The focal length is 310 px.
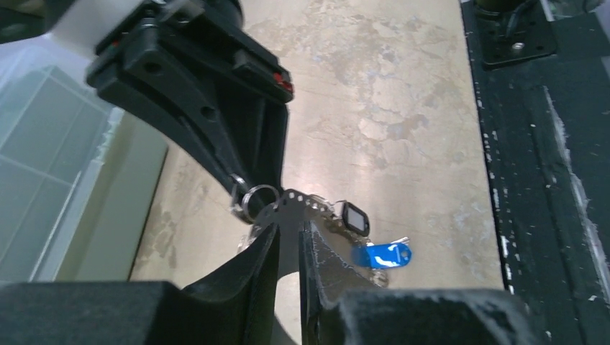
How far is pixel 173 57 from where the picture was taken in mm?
139

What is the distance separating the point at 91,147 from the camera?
378 mm

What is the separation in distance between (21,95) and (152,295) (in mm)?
426

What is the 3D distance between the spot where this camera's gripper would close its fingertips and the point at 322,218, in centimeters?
6.9

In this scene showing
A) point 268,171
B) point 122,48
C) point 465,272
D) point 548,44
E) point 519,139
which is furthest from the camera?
point 548,44

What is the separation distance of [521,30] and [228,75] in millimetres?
362

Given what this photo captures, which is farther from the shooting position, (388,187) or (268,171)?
(388,187)

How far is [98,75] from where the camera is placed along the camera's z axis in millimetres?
152

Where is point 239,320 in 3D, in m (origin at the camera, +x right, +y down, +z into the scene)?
(-0.012, 0.025, 0.053)

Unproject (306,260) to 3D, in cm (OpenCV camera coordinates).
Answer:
(-0.1, 2.7, 9.8)

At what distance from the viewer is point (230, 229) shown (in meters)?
0.39

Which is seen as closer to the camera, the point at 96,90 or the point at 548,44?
the point at 96,90

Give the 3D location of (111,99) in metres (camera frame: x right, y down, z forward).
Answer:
(-0.101, -0.038, 0.155)

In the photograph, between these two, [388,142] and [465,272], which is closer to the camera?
[465,272]

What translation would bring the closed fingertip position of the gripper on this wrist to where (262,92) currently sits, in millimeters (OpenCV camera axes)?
(-21, -75, 42)

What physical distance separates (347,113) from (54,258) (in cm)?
36.6

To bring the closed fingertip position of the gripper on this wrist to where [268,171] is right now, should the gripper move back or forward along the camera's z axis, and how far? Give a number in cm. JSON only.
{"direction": "forward", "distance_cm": 5.0}

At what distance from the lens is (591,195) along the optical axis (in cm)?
25.6

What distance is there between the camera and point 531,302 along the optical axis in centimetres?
24.1

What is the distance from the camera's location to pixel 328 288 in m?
0.07

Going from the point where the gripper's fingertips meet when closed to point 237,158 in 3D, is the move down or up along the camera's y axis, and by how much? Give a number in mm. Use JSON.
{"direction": "up", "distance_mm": 34}

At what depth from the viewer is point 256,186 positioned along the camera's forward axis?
18.3 centimetres

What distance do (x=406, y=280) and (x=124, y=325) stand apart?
0.29 meters

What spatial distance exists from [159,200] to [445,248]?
39.8cm

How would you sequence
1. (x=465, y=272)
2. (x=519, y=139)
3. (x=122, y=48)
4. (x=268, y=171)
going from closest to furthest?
(x=122, y=48)
(x=268, y=171)
(x=465, y=272)
(x=519, y=139)

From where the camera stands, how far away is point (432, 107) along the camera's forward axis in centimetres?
36.2
